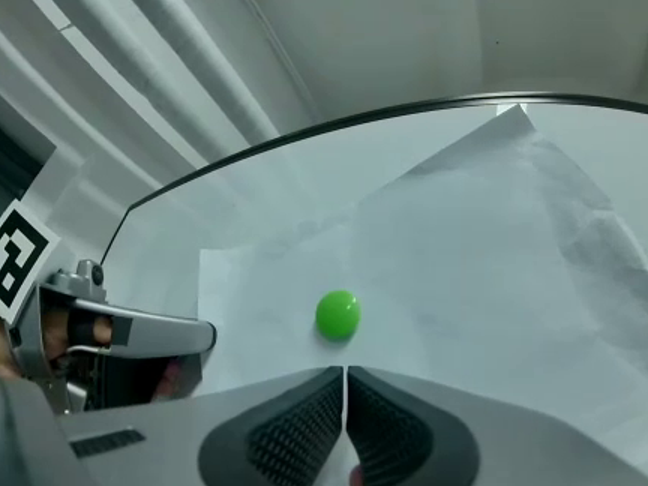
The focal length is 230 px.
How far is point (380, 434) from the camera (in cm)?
7.7
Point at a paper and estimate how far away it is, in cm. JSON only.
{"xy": [506, 270], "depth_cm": 11.7}
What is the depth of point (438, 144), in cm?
18.3
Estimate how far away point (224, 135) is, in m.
0.64
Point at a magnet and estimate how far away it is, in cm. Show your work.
Location: (338, 314)
Edge pixels: (338, 290), (338, 342)
Size in the image = 342 − 290 = 52 px
Real size ≈ 3.2 cm
Distance = focal length × real size ÷ size in the image = 230 × 3.2 ÷ 52 = 14.2 cm
